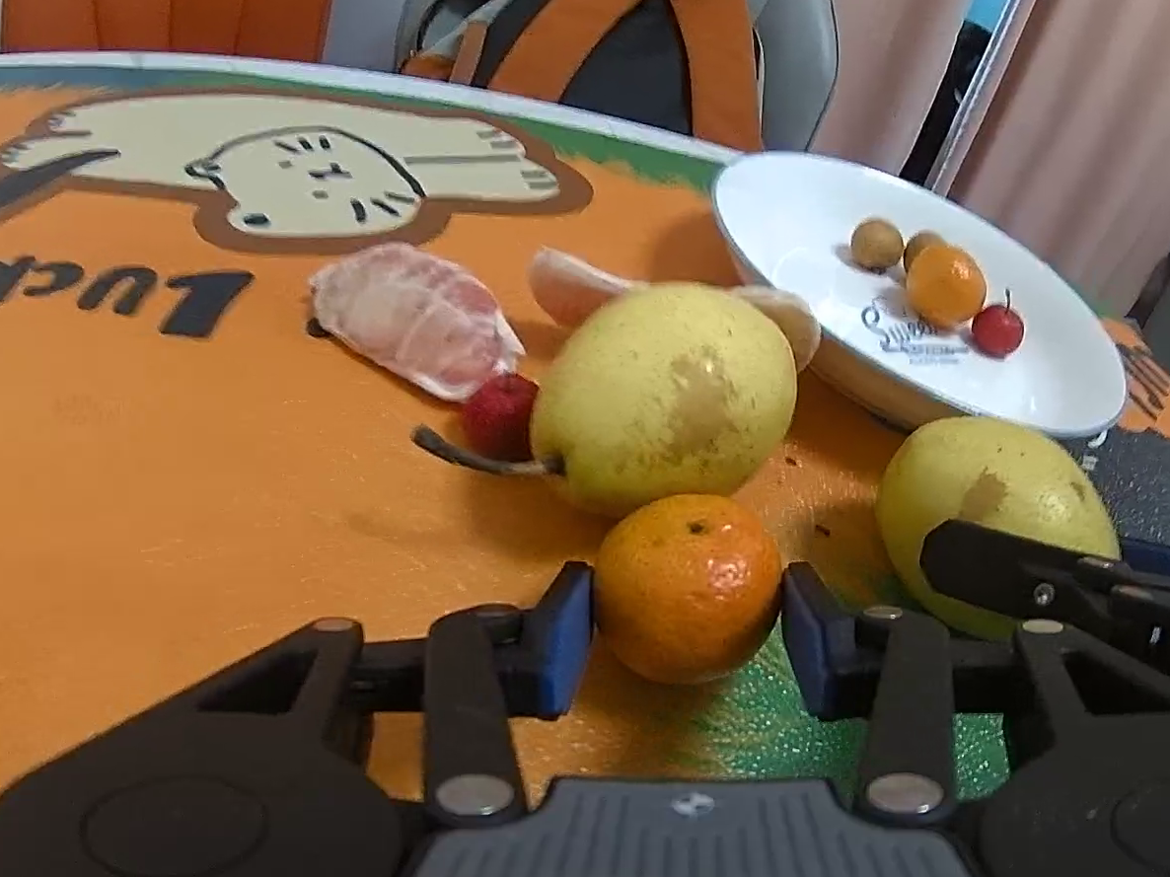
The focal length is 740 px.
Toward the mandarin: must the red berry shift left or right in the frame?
right
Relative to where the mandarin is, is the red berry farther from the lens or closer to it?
farther
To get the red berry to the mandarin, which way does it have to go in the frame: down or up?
down
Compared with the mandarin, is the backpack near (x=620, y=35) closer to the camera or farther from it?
farther
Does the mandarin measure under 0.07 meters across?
yes
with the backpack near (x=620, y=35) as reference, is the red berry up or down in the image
down
